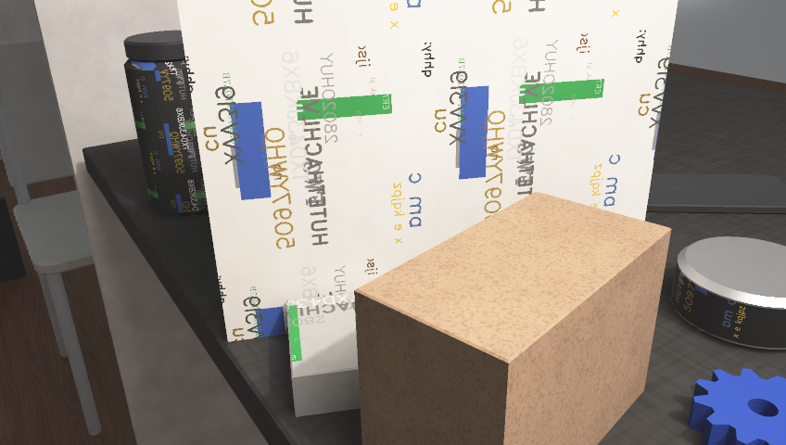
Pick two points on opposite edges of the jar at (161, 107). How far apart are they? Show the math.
Real span ≈ 14.8 cm
Opposite edges: (150, 33), (177, 215)
Span in the image = √((177 − 150)² + (215 − 33)²) = 184 px
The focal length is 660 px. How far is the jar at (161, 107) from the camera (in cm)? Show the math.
Distance = focal length × real span ÷ span in the image = 660 × 14.8 ÷ 184 = 53.1 cm
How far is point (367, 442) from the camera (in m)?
0.29
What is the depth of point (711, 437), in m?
0.30
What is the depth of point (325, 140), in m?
0.35
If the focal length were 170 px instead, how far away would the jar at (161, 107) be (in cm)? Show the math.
Distance = focal length × real span ÷ span in the image = 170 × 14.8 ÷ 184 = 13.7 cm
